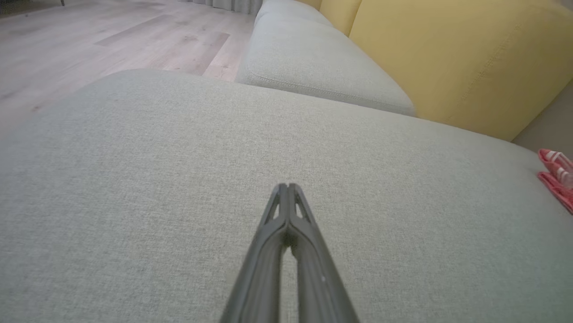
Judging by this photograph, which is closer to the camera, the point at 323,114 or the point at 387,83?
the point at 323,114

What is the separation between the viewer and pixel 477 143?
0.441 metres

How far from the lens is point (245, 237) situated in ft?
0.623

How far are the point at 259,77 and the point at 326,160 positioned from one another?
40.7cm

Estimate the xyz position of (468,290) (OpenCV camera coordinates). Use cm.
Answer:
(17.2, 11.3, 19.8)

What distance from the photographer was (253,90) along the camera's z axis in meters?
0.416

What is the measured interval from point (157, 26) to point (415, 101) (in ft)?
7.104

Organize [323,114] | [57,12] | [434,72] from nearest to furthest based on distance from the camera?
[323,114], [434,72], [57,12]

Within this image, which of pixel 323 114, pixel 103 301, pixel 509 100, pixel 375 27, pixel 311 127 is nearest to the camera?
pixel 103 301

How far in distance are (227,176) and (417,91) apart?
77.5 cm

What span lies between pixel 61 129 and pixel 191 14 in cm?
290.0

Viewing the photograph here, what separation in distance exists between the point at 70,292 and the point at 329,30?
142.9 cm

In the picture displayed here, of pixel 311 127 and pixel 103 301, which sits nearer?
pixel 103 301

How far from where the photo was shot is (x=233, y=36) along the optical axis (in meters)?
2.096

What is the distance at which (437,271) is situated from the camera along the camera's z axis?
20.4cm

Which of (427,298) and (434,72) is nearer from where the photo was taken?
(427,298)

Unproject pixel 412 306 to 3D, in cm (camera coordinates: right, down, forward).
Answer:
(10.7, 11.5, 18.0)

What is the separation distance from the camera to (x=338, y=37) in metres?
1.120

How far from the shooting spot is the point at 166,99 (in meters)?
0.325

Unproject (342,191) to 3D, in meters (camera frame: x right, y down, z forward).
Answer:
(0.064, 0.023, 0.247)

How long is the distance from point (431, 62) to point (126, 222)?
89.5 centimetres

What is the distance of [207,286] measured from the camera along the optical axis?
0.160 meters

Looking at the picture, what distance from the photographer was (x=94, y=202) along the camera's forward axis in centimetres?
18.4
